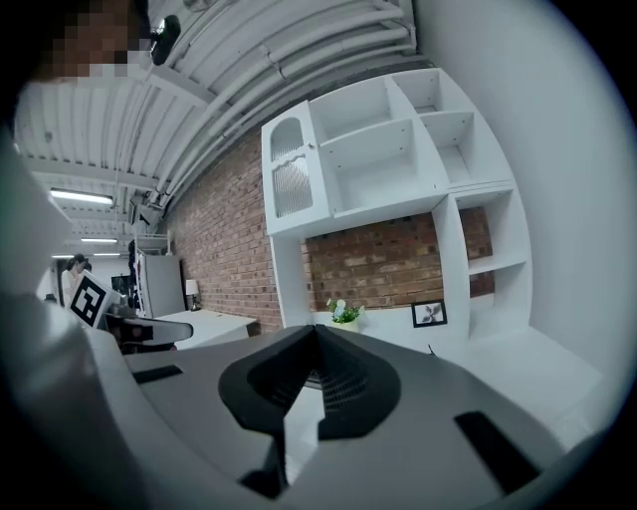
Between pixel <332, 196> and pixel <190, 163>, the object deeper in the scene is pixel <190, 163>.
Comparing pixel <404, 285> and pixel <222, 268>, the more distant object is pixel <222, 268>.
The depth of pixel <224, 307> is 4 feet.
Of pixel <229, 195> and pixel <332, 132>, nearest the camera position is pixel <332, 132>.
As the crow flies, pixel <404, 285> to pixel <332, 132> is 3 feet.
